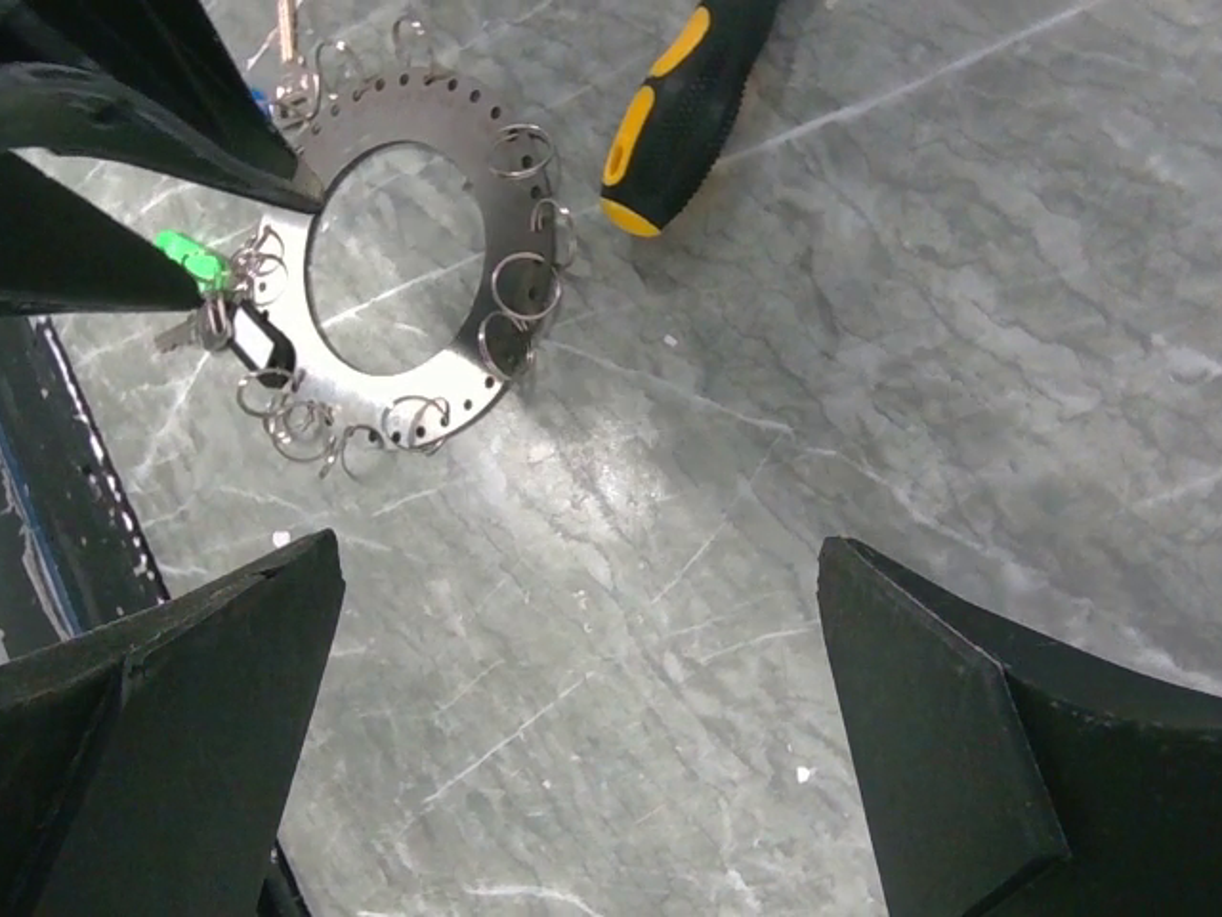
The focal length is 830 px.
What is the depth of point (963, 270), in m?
0.22
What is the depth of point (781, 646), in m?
0.24
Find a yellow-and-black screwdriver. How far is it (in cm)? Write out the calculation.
Pixel: (671, 138)
Edge pixels: (643, 86), (730, 129)
Size in pixels = √((730 - 643)² + (129 - 86)²) = 97 px
True size ≈ 2.7 cm
Distance from the camera = focal length · true size / size in pixels = 830 · 2.7 / 97 = 23.1 cm
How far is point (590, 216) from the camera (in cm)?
27.0
